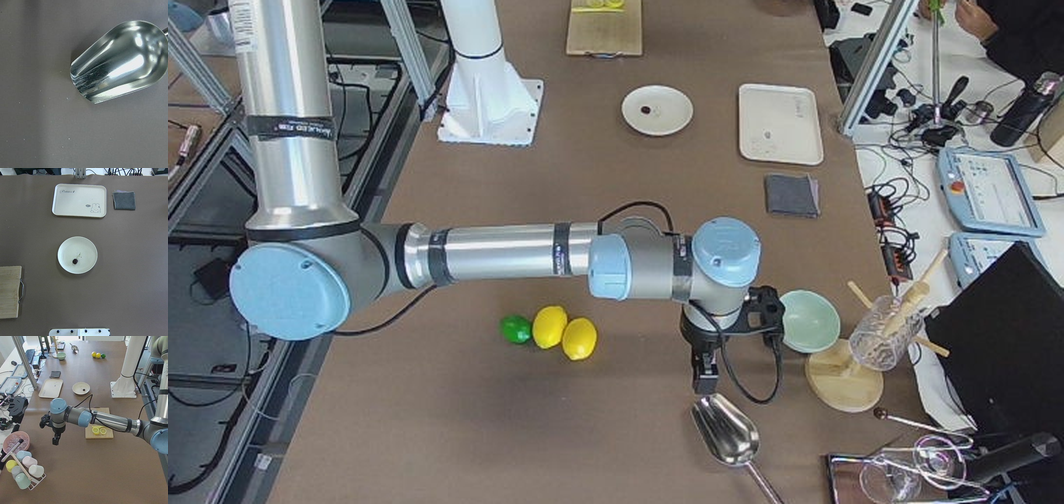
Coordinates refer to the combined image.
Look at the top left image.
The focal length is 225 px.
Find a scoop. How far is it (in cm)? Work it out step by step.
Pixel: (123, 61)
Endpoints: (142, 20), (161, 77)
Size in the image = √((161 - 142)² + (77 - 20)²) = 60 px
Physical size ≈ 8.5 cm
Distance = focal length · physical size / size in the image = 225 · 8.5 / 60 = 31.9 cm
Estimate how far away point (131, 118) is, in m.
0.352
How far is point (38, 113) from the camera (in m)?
0.351
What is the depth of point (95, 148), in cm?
35.1
